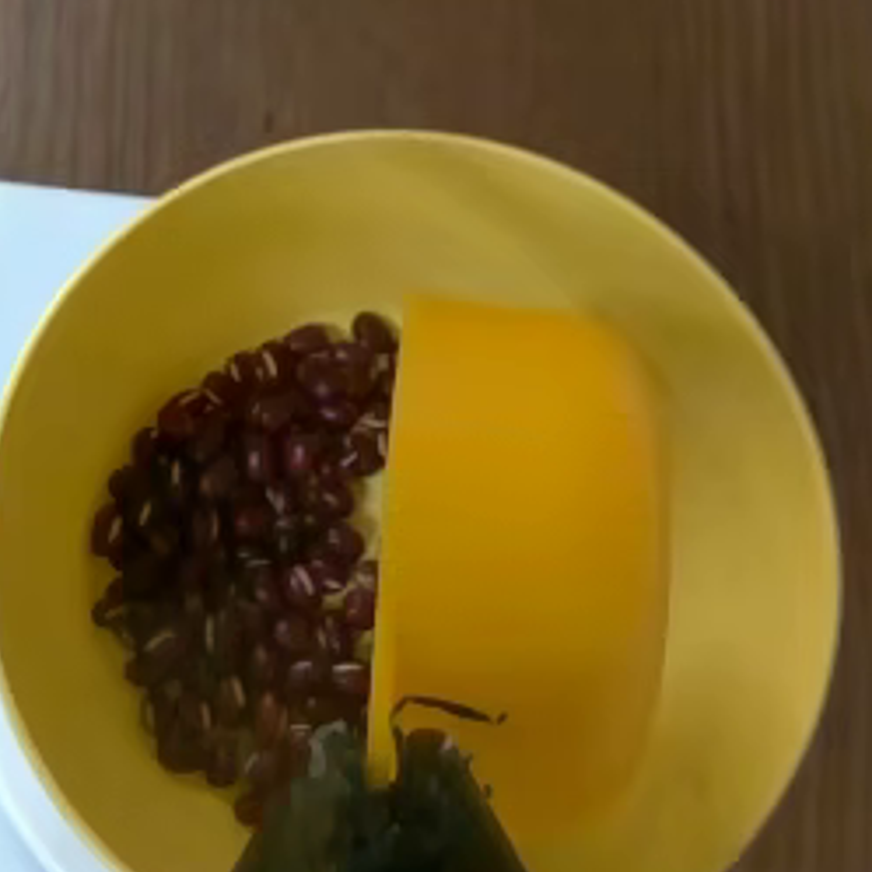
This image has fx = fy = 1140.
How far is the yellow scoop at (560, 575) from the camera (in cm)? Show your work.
Actual size ≈ 3.0 cm
Edge pixels: (383, 563), (662, 582)
Size in pixels = √((662 − 383)² + (582 − 563)²) = 280 px
Distance from the camera = focal length × actual size ÷ size in pixels = 1140 × 3.0 ÷ 280 = 12.2 cm
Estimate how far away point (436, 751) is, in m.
0.09
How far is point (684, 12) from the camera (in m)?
0.31
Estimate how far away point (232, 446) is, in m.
0.19
